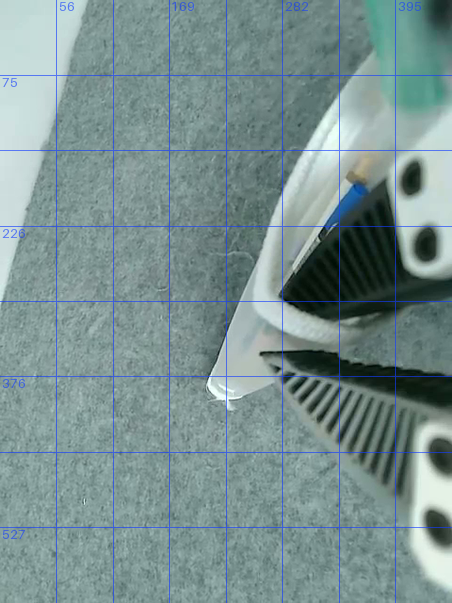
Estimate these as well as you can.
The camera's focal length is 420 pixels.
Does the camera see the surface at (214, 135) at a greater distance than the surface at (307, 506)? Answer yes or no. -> yes
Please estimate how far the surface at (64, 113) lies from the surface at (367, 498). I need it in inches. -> 16.3
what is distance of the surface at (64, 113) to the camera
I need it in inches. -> 16.1
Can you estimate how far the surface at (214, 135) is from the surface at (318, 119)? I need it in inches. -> 3.3
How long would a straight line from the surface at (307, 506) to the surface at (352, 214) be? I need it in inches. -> 9.5
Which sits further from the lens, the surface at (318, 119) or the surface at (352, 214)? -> surface at (318, 119)
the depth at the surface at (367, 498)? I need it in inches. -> 10.4
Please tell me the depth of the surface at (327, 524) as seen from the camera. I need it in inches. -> 10.6
